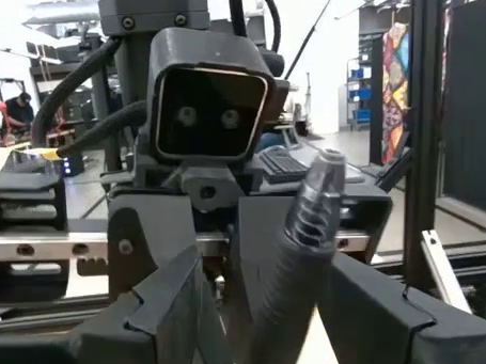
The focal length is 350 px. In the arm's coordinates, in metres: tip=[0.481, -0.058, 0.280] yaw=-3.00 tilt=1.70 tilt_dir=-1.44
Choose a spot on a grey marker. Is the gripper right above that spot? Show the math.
Grey marker: pixel (306, 240)
Going straight down, the gripper lands at: (257, 290)
Error right in the image: about 0.012 m
Error up in the image: about -0.025 m (measured in the arm's xy plane; from this camera angle, the point appears above the landing spot)
Image right, in the arm's axes = (cos(yaw), sin(yaw)) = (cos(-3.00), sin(-3.00)) = (-0.990, -0.141)
Image up, in the arm's axes = (-sin(yaw), cos(yaw)) = (0.141, -0.990)
Move = error right * image right + error up * image up = 0.012 * (-0.990, -0.141) + (-0.025) * (0.141, -0.990) = (-0.015, 0.023) m
Goal = tip + move = (0.481, -0.058) + (-0.015, 0.023) = (0.466, -0.035) m
Distance to move = sqrt((-0.015)^2 + 0.023^2) = 0.027 m
Lined up (within 0.02 m)? 0.027 >= 0.02, so no
